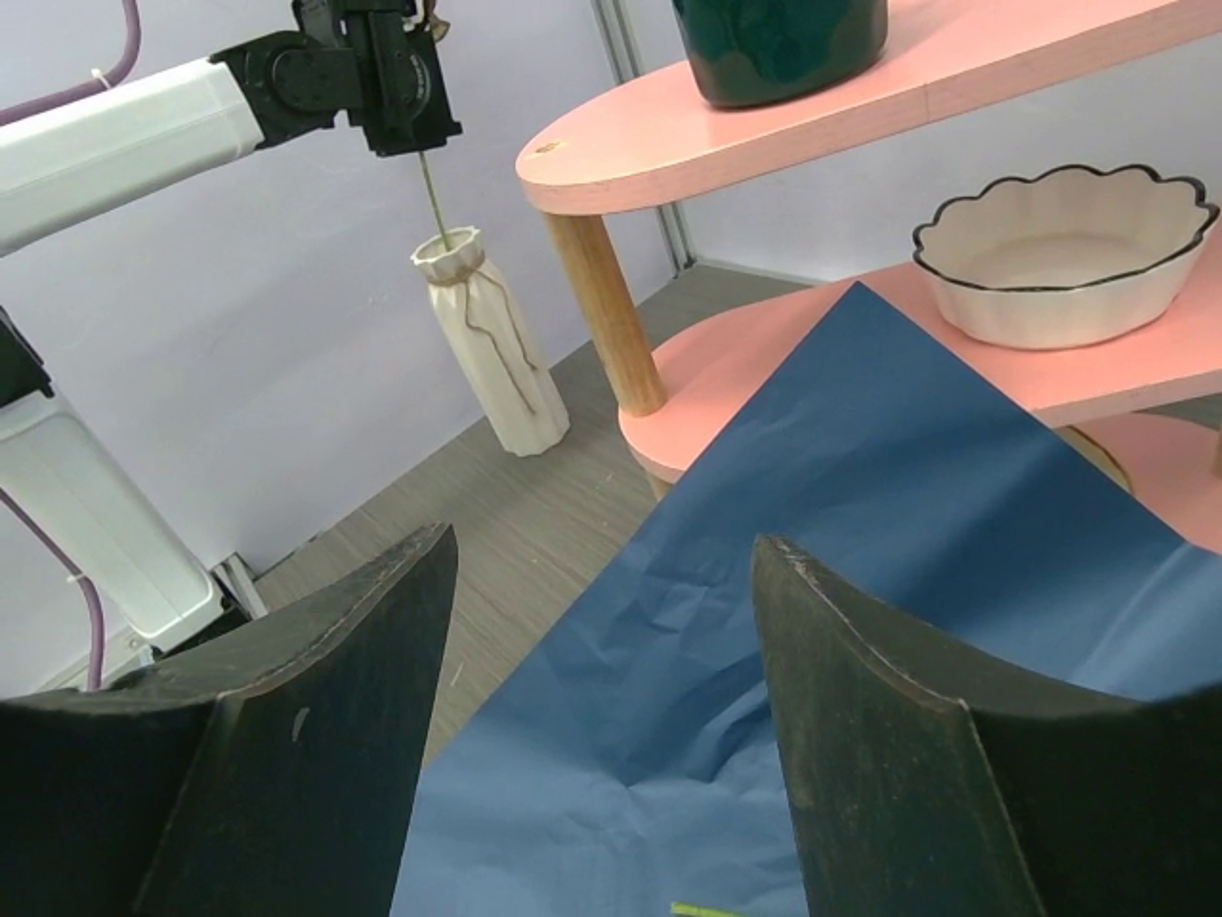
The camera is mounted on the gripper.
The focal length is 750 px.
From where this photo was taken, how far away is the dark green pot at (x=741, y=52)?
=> About 29.7 cm
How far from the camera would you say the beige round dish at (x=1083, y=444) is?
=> About 52.1 cm
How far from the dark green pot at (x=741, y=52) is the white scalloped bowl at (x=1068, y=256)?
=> About 25.4 cm
